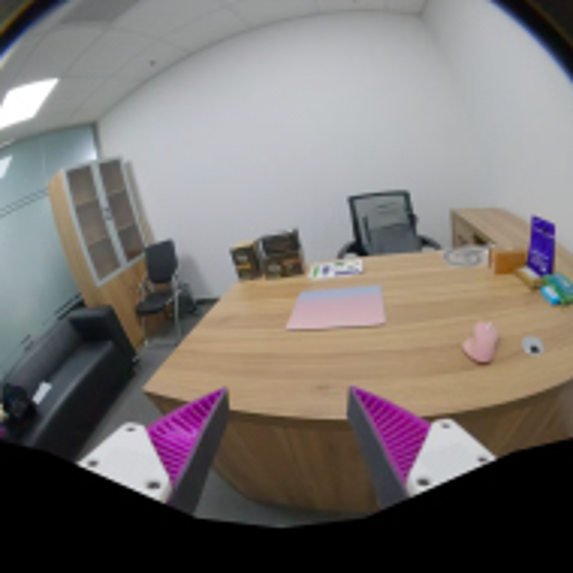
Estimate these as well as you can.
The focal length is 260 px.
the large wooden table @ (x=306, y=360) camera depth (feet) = 1.9
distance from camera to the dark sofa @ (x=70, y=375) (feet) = 4.3
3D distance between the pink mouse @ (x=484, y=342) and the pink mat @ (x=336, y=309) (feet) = 1.4
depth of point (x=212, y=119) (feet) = 6.2
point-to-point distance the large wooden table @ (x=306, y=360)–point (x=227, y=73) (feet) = 7.7
